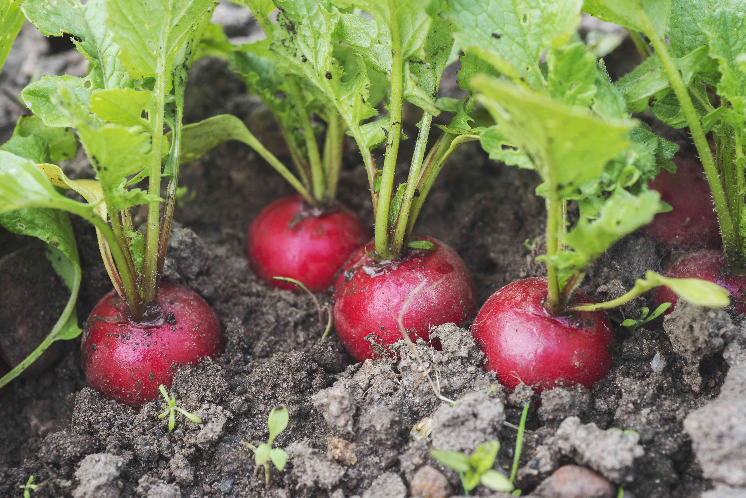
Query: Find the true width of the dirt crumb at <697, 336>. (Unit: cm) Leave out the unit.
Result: 1.9
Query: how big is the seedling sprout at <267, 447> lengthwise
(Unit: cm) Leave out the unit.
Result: 1.8
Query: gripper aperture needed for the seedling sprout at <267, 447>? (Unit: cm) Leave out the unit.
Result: 1.0
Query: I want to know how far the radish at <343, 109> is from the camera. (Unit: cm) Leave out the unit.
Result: 18.3
